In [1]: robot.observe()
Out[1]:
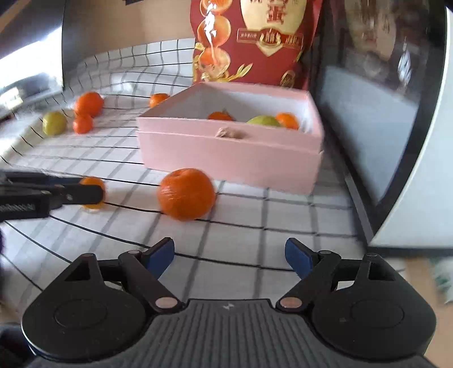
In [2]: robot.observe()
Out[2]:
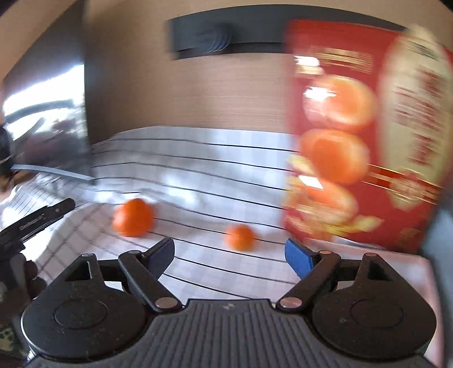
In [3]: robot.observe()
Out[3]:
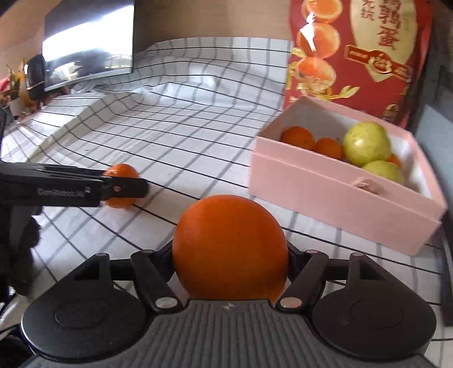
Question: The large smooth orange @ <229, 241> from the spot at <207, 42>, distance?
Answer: Around 538mm

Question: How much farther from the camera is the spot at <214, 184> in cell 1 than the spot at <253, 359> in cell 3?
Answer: 188mm

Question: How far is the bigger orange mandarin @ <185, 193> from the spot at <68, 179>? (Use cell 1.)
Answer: Around 137mm

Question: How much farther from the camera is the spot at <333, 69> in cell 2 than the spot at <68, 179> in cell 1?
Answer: 27mm

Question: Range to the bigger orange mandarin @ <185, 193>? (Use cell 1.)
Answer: Around 156mm

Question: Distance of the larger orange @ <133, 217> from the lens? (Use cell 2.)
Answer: Around 333mm

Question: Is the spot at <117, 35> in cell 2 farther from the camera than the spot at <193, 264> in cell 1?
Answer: Yes

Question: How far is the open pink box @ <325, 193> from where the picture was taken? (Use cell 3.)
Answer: Around 170mm

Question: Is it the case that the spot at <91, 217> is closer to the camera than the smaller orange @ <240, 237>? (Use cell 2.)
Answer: No

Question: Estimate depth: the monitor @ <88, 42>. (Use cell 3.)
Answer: Around 415mm

